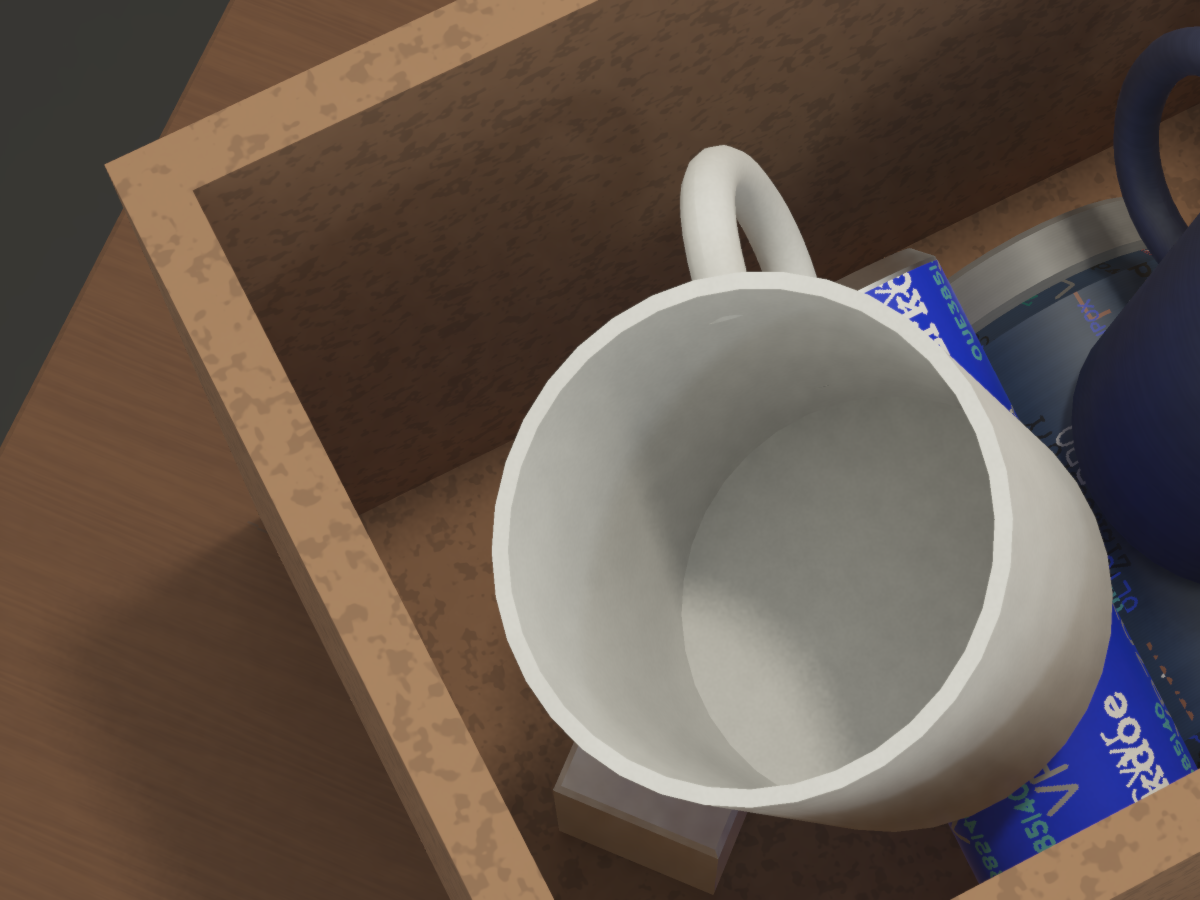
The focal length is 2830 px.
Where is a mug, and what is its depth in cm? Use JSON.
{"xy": [794, 546], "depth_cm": 58.2}
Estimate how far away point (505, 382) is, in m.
0.686
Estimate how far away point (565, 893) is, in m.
0.690
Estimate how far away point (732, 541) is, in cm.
58.7
